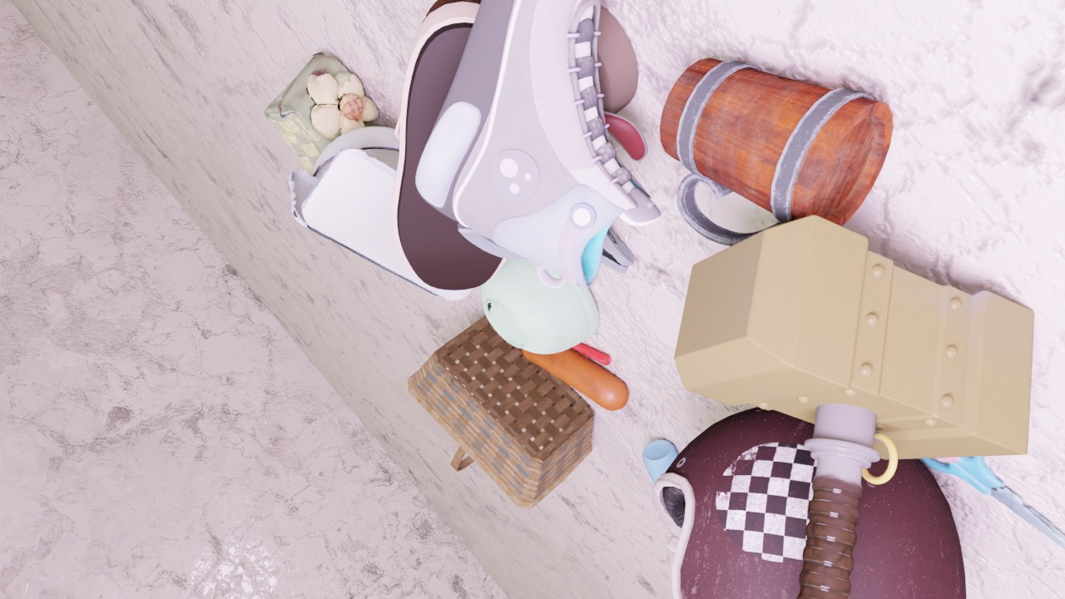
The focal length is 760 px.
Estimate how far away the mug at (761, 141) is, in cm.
46.4
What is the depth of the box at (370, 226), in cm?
80.1
